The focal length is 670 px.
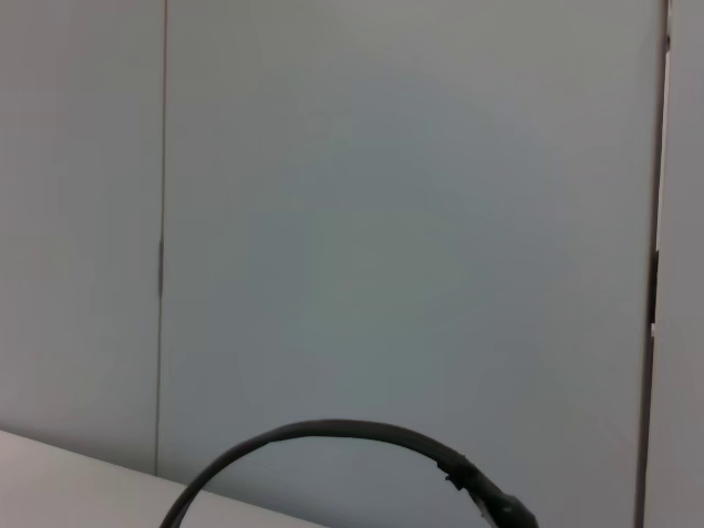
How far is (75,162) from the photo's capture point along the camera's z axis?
2.058 feet

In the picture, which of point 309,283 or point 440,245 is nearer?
point 440,245

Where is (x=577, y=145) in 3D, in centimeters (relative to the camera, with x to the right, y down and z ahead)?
(13.7, -7.2, 40.8)

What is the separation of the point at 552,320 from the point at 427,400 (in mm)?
104

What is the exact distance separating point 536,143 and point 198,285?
0.983ft

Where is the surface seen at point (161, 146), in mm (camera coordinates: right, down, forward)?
(-164, -101, 581)

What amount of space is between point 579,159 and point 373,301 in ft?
0.56

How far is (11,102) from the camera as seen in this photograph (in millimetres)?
659

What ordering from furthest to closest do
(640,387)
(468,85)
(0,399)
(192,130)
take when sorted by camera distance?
(0,399), (192,130), (468,85), (640,387)

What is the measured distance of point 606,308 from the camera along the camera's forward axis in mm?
402

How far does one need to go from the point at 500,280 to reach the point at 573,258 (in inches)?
1.88

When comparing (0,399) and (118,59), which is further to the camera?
(0,399)

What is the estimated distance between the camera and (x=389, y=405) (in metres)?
0.48

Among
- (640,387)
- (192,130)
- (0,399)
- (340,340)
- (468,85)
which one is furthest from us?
(0,399)

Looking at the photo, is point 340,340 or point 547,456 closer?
point 547,456

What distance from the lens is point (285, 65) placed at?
1.691 ft

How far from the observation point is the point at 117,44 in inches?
23.58

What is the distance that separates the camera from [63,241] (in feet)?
2.09

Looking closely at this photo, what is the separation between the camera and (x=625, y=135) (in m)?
0.39

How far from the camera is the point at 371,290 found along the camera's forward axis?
19.00 inches

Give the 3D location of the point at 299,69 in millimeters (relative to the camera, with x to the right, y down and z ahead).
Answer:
(-40, -147, 508)

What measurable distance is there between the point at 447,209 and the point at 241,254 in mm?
181

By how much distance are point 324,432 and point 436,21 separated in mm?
306
